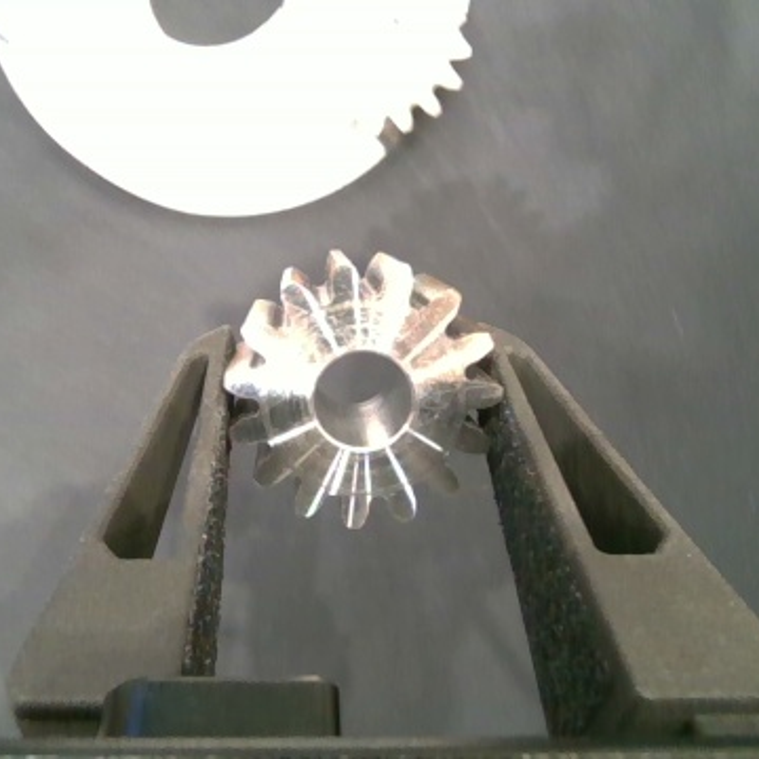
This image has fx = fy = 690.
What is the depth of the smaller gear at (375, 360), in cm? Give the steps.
True size: about 4.0 cm
Endpoints: (300, 513), (418, 275)
Apparent size = sqrt((418 - 300)^2 + (513 - 275)^2) = 266 px
Depth = focal length * true size / apparent size = 690 * 4.0 / 266 = 10.4 cm
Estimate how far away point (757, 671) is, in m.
0.06
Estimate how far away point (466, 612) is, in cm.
21.7
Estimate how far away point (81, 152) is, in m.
0.21
